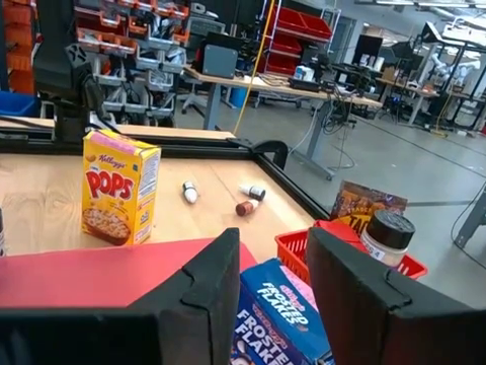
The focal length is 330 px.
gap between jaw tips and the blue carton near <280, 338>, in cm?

9.3 centimeters

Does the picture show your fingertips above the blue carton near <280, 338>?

Yes

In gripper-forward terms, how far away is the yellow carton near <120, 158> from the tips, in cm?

23.5 centimeters

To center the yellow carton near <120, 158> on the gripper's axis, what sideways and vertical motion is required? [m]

Left 0.137 meters, down 0.040 meters

